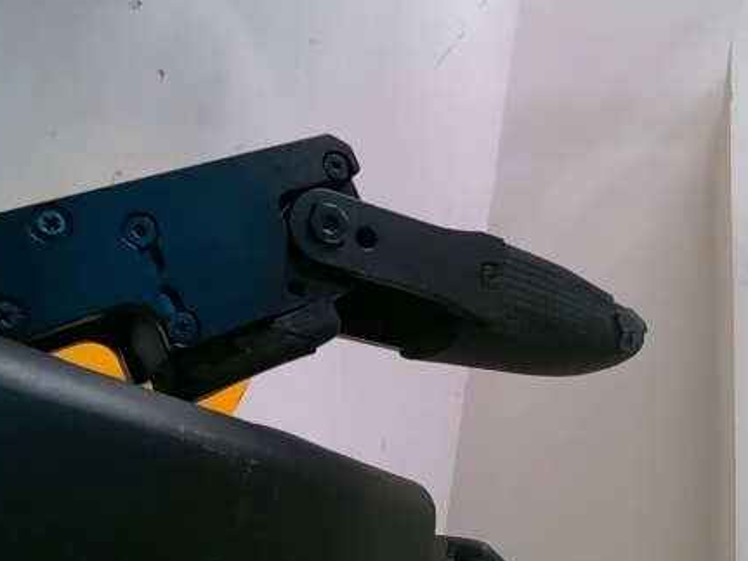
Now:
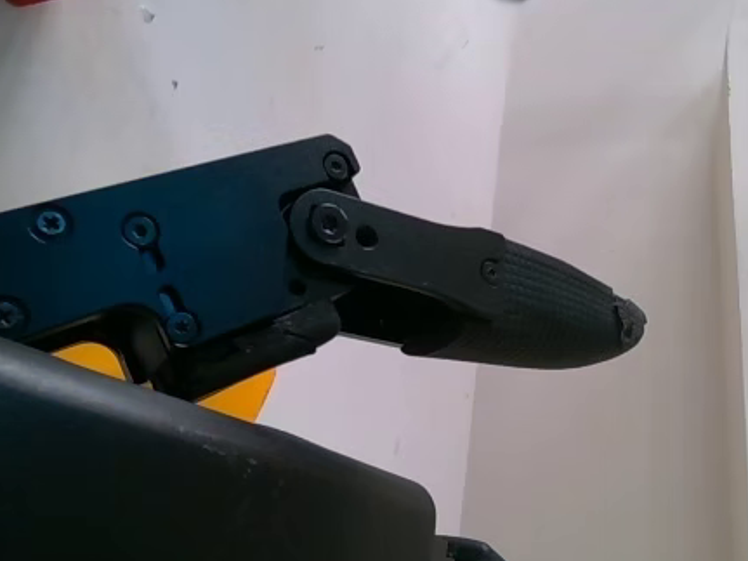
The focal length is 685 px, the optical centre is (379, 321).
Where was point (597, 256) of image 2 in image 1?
[593, 259]
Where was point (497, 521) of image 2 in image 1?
[484, 524]
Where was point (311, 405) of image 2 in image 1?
[296, 404]
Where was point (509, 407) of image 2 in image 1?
[500, 409]
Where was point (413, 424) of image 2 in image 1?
[402, 424]
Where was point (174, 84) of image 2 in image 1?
[161, 73]
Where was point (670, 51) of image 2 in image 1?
[674, 55]
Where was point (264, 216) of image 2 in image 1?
on the gripper
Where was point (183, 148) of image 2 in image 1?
[170, 140]
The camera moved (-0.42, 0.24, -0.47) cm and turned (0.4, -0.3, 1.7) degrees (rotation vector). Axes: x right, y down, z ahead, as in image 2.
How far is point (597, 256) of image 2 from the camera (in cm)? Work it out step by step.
Same point in image 1: (593, 259)
Lens distortion: small
With the camera's turn undone = (593, 259) rotated by (-0.4, 0.3, -1.7) degrees = (595, 257)
Disparity in x = 595 − 597 = -2 px, too small to triangulate
Estimated depth ≈ 72.4 cm
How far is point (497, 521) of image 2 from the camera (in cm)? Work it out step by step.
Same point in image 1: (484, 524)
Lens distortion: small
With the camera's turn undone = (484, 524) rotated by (-0.4, 0.3, -1.7) degrees = (494, 526)
Disparity in y = 526 − 521 = 5 px, too small to triangulate
Estimated depth ≈ 63.7 cm
